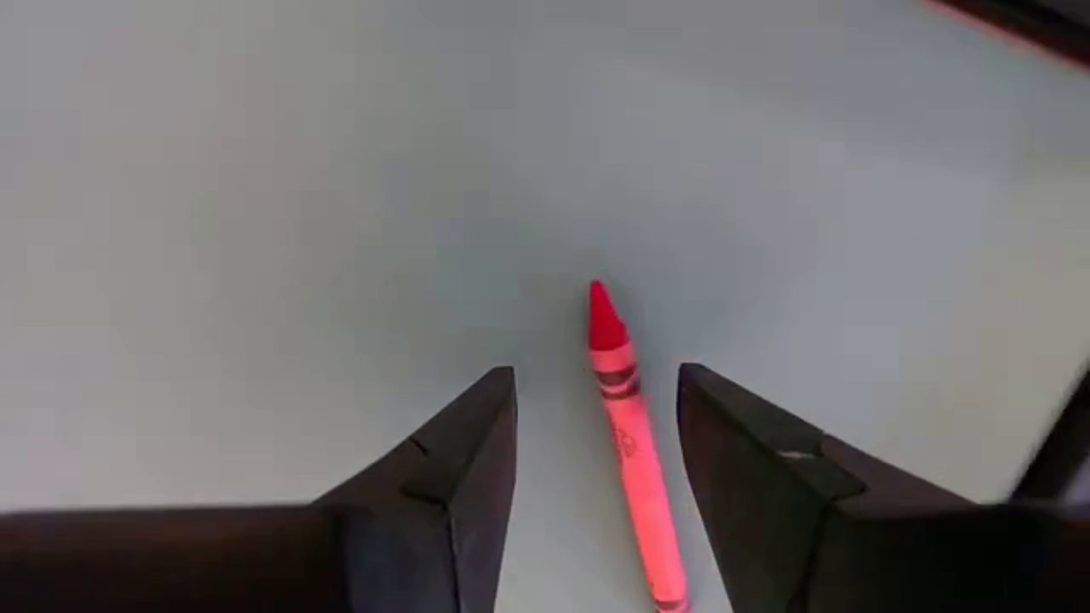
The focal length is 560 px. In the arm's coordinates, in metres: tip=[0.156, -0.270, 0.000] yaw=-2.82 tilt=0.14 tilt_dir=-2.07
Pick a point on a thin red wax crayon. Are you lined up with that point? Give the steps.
Thin red wax crayon: pixel (625, 440)
Going straight down, the gripper lands at: (595, 394)
Error right in the image ≈ 0.007 m
Error up in the image ≈ -0.011 m
Image right, in the arm's axes = (cos(yaw), sin(yaw)) = (cos(-2.82), sin(-2.82)) = (-0.949, -0.316)
Image up, in the arm's axes = (-sin(yaw), cos(yaw)) = (0.316, -0.949)
Move = error right × image right + error up × image up = 0.007 × (-0.949, -0.316) + (-0.011) × (0.316, -0.949) = (-0.010, 0.008) m
Target = tip + move = (0.156, -0.270) + (-0.010, 0.008) = (0.146, -0.262) m
Distance to move = √((-0.010)² + 0.008²) = 0.013 m
Lined up (within 0.02 m)? 0.013 < 0.02, so yes
